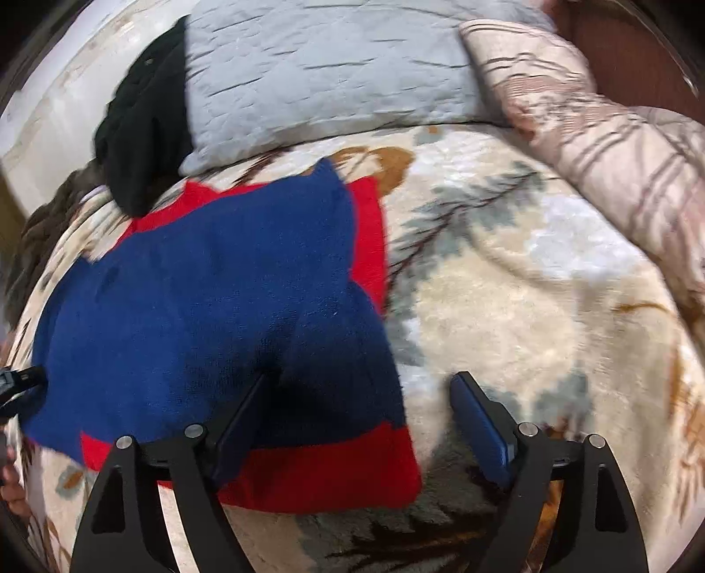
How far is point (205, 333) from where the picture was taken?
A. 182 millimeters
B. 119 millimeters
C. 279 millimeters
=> B
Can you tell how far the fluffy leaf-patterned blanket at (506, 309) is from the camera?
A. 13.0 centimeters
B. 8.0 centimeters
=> A
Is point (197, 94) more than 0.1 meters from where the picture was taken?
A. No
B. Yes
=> B
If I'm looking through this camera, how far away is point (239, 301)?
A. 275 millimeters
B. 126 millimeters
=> B
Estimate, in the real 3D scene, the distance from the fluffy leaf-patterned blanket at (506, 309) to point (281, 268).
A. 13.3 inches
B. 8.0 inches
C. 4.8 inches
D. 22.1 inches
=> C
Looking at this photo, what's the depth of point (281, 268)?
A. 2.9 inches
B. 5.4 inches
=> B
